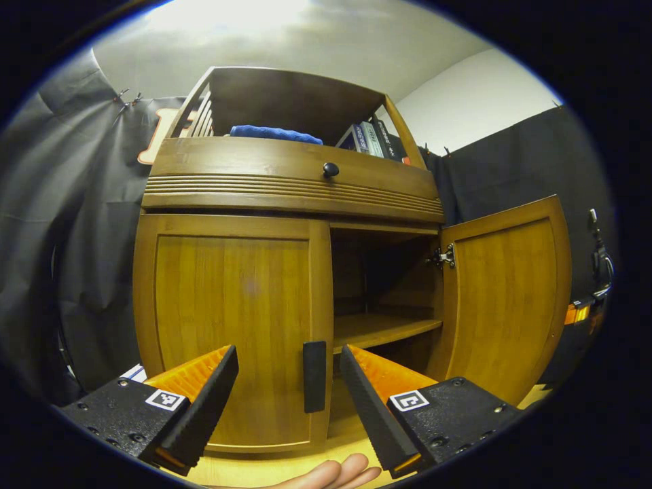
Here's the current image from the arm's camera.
20 cm: is the point at 423,286 farther than that from the camera? Return a boolean. True
20 cm: is the shelf at 384,329 farther than that from the camera? Return a boolean. True
30 cm: is the point at 120,206 farther than that from the camera? Return a boolean. True
16 cm: is the cabinet at 292,190 farther than that from the camera? Return a boolean. True
64 cm: is the point at 435,256 farther than that from the camera? Return a boolean. False
78 cm: is the point at 375,175 farther than that from the camera? Return a boolean. False
